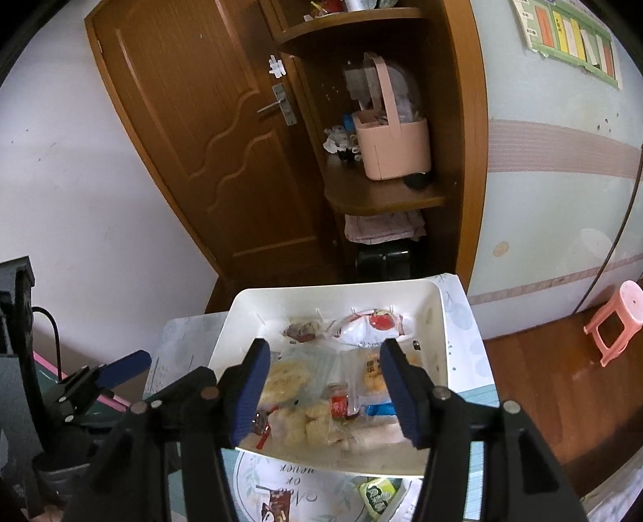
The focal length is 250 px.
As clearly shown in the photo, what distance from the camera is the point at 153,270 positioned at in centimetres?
104.7

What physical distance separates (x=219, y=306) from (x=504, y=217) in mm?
1485

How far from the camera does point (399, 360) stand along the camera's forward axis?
0.310ft

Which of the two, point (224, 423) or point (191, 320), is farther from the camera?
point (191, 320)

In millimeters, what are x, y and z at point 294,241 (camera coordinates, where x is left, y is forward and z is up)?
(148, 1372, 105)

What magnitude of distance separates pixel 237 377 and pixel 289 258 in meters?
1.375

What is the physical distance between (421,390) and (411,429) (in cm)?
1.5

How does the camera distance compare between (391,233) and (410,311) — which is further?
(391,233)

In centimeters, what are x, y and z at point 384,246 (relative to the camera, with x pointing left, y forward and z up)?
(-21.9, 86.8, 5.3)

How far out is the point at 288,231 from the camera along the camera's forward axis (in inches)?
52.33

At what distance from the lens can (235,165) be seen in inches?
42.10

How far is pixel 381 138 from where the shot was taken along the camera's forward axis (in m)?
0.522

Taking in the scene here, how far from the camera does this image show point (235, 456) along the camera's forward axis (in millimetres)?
277

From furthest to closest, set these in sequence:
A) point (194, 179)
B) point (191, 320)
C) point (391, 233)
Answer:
1. point (194, 179)
2. point (391, 233)
3. point (191, 320)

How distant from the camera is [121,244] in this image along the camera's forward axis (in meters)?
0.870

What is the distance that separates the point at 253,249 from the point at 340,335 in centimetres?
119.6

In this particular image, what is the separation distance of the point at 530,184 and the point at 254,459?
730 mm

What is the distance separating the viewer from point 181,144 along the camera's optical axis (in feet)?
3.213

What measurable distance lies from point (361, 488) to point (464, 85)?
0.577 meters

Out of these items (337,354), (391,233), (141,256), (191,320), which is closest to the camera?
(337,354)

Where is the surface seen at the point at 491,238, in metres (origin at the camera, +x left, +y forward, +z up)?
(-0.409, 0.511, 0.062)

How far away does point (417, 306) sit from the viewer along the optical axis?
346mm
